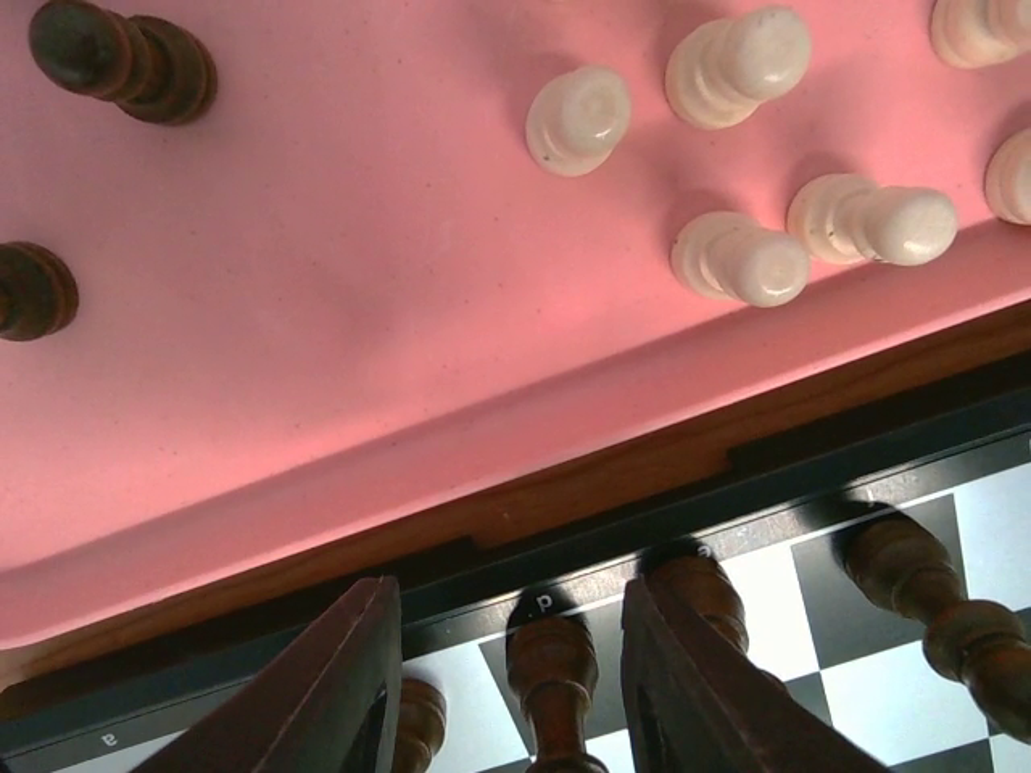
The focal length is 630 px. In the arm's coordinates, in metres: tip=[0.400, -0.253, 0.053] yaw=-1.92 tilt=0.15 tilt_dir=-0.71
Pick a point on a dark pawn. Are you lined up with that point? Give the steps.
Dark pawn: at (37, 282)
Going straight down, the gripper lands at: (503, 499)
Offset right in the image: about -0.080 m
Offset up in the image: about 0.047 m
Image right, in the arm's axes = (cos(yaw), sin(yaw)) = (cos(-1.92), sin(-1.92)) = (-0.342, -0.940)
Image up, in the arm's axes = (-sin(yaw), cos(yaw)) = (0.940, -0.342)
Move = offset right * image right + offset up * image up = -0.080 * (-0.342, -0.940) + 0.047 * (0.940, -0.342) = (0.072, 0.059) m
New position = tip + move = (0.400, -0.253) + (0.072, 0.059) = (0.472, -0.194) m
Distance to move = sqrt(0.072^2 + 0.059^2) = 0.093 m
Lined up (within 0.02 m)? 0.093 >= 0.02, so no
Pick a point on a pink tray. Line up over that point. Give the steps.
Pink tray: at (351, 321)
Going straight down, the gripper lands at: (503, 499)
Offset right in the image: about -0.028 m
Offset up in the image: about 0.039 m
Image right, in the arm's axes = (cos(yaw), sin(yaw)) = (cos(-1.92), sin(-1.92)) = (-0.342, -0.940)
Image up, in the arm's axes = (-sin(yaw), cos(yaw)) = (0.940, -0.342)
Move = offset right * image right + offset up * image up = -0.028 * (-0.342, -0.940) + 0.039 * (0.940, -0.342) = (0.046, 0.013) m
New position = tip + move = (0.400, -0.253) + (0.046, 0.013) = (0.446, -0.240) m
Distance to move = sqrt(0.046^2 + 0.013^2) = 0.048 m
Lined up before moving (within 0.02 m)? 0.048 >= 0.02, so no
